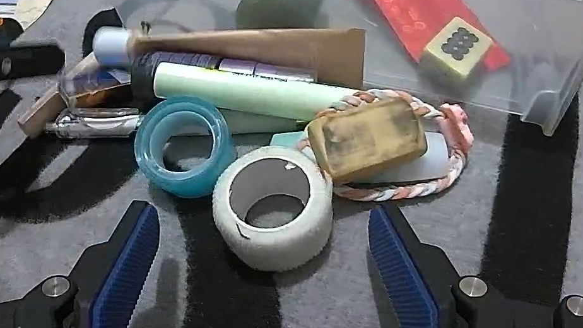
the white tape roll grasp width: 1.5 inches
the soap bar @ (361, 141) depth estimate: 5.2 inches
